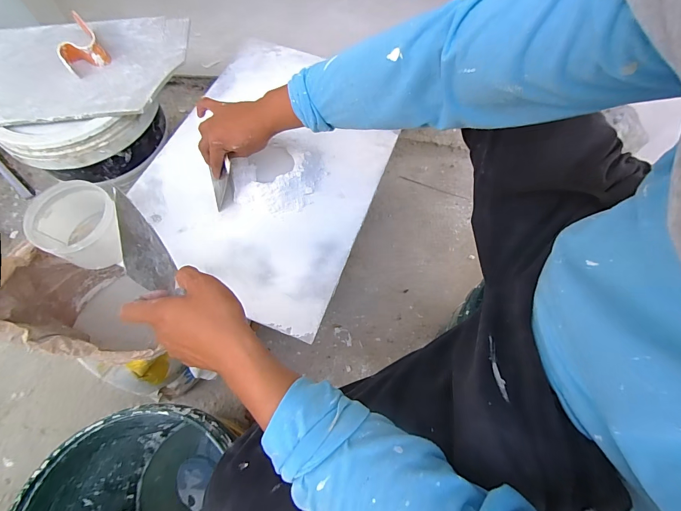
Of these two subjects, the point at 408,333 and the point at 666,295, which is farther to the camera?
the point at 408,333

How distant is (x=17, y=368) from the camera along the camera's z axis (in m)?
0.81

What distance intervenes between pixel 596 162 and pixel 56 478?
2.839 ft

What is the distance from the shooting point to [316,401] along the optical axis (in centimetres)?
27.9

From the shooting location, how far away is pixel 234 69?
0.75 metres

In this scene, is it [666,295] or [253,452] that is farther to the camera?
[253,452]

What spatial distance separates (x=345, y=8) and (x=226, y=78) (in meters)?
0.72

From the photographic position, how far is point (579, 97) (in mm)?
277

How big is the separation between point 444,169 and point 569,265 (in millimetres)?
801

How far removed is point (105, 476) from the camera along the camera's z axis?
593mm

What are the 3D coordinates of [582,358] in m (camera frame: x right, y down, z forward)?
(0.187, 0.080, 0.259)

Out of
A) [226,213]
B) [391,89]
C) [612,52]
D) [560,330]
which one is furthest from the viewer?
[226,213]

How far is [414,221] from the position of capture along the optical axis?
38.35 inches

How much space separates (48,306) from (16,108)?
1.250ft

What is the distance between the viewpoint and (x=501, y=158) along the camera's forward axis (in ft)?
1.67

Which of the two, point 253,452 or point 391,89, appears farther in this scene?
point 391,89

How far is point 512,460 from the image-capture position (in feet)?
0.89

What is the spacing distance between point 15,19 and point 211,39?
0.60 meters

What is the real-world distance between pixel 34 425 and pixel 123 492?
320mm

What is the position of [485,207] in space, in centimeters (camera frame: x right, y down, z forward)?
(22.5, -7.4, 52.2)

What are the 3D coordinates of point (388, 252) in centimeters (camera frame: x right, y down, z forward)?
(13.4, -0.8, 93.3)

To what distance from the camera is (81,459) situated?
0.52 meters

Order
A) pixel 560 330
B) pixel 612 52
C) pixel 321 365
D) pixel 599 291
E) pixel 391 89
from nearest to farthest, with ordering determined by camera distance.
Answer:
pixel 612 52 < pixel 599 291 < pixel 560 330 < pixel 391 89 < pixel 321 365
